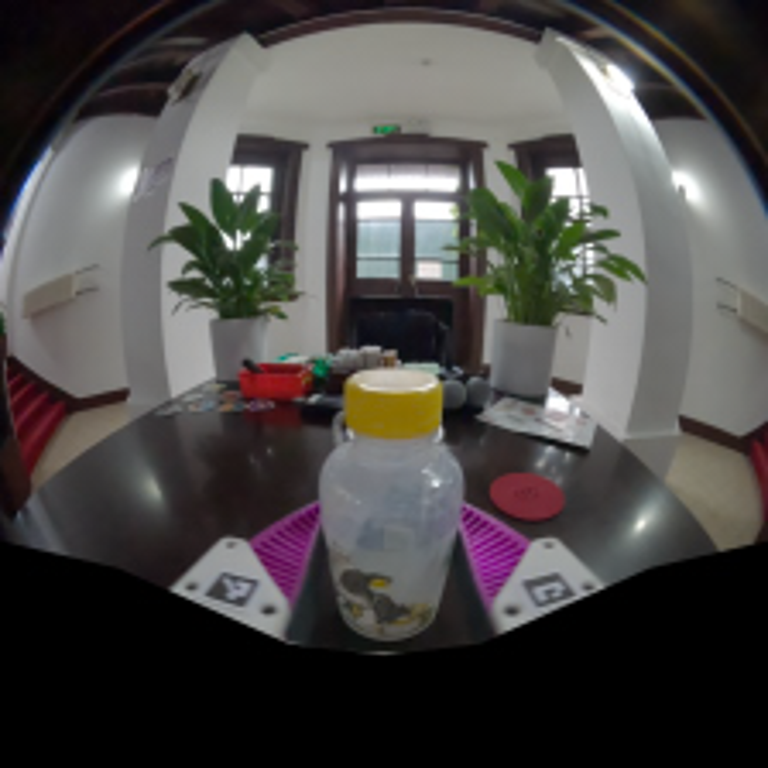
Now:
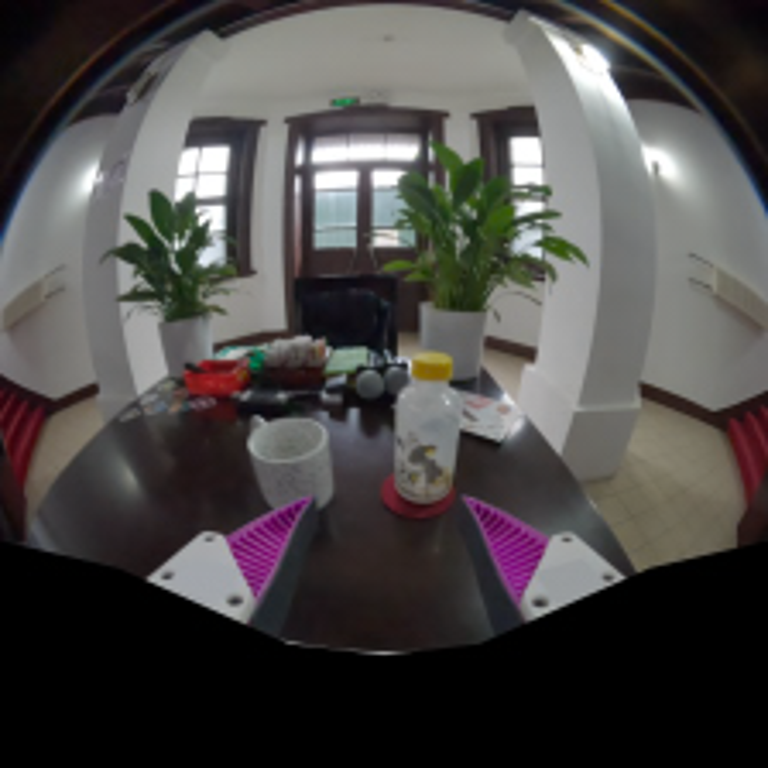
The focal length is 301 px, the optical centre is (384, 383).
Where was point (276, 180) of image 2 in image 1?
[319, 204]
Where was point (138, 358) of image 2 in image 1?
[177, 365]
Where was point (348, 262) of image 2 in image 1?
[390, 292]
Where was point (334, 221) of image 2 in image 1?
[376, 251]
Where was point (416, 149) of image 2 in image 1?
[457, 180]
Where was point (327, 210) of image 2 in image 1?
[369, 240]
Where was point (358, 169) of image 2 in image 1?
[400, 200]
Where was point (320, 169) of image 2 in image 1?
[362, 198]
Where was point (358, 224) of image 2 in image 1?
[401, 255]
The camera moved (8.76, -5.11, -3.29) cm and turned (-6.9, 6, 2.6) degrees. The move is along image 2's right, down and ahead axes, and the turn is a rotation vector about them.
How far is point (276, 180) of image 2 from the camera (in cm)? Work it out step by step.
In image 1: (319, 204)
Lens distortion: too large to triangulate
Depth: about 274.4 cm
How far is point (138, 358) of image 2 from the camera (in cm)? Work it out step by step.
In image 1: (177, 365)
Lens distortion: too large to triangulate
Depth: about 109.6 cm
